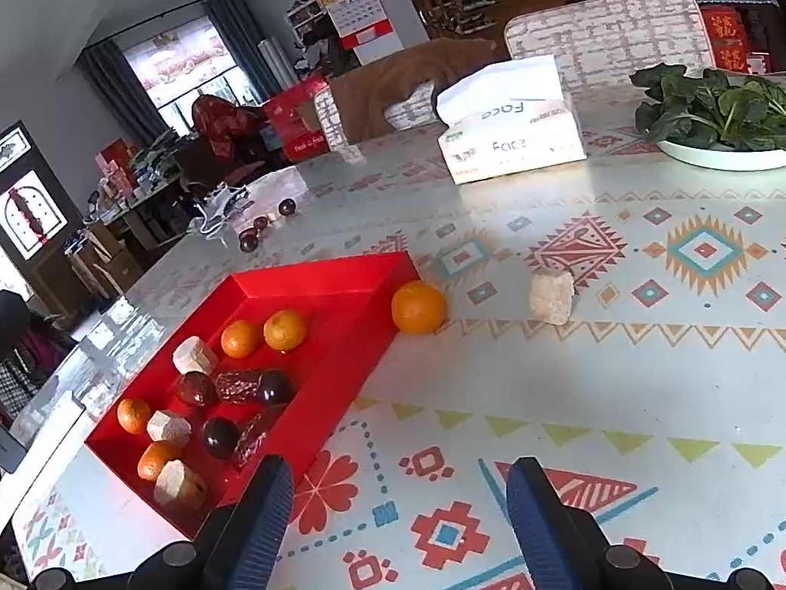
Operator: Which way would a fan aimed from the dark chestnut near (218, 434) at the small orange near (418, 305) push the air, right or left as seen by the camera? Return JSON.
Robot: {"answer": "right"}
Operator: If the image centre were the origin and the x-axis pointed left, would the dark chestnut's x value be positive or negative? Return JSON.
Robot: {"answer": "positive"}
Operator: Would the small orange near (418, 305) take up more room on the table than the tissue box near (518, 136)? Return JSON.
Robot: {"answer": "no"}
